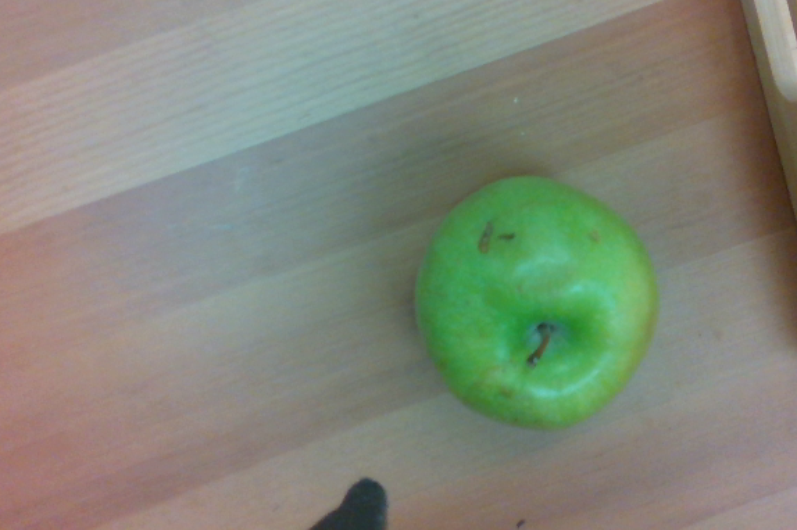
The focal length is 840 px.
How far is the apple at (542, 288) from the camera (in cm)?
23.0
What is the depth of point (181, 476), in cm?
27.1
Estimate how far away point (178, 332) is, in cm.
26.9
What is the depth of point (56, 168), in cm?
26.7
